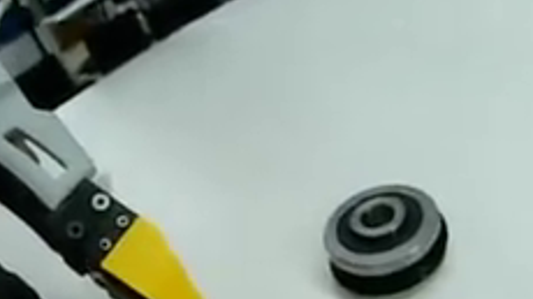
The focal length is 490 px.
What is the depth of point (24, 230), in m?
0.33
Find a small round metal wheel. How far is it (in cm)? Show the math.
Position in the image: (390, 232)
Opposite edges: (329, 255), (446, 225)
Span in pixels = √((446 − 329)² + (255 − 225)²) = 121 px
Real span ≈ 4.1 cm
Depth = focal length × real span ÷ span in pixels = 490 × 4.1 ÷ 121 = 16.6 cm
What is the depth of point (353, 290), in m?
0.16
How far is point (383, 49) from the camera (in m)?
0.33
